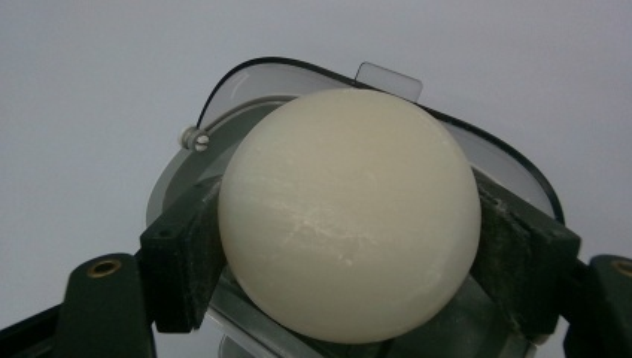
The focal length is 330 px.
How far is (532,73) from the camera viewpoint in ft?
0.501

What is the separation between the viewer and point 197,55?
20.5 cm

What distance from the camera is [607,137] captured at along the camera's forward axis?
0.137m

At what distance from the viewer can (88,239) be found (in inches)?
6.97

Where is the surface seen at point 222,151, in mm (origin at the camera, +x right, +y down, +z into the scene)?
(-37, -11, 131)

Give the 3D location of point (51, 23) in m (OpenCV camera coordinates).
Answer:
(-0.208, -0.122, 0.253)

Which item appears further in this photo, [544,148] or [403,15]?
[403,15]

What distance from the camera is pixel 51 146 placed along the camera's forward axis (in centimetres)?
20.8

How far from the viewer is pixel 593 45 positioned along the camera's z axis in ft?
0.494

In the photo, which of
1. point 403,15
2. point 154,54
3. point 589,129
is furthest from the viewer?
point 154,54

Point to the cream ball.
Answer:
[348,217]

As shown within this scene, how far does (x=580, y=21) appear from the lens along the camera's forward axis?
15.6cm

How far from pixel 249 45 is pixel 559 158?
0.173 m

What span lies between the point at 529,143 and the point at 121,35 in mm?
263

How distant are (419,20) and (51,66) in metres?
0.258

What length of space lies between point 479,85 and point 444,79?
0.053 ft

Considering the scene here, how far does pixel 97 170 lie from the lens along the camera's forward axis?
0.192 meters

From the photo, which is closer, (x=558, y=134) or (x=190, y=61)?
(x=558, y=134)
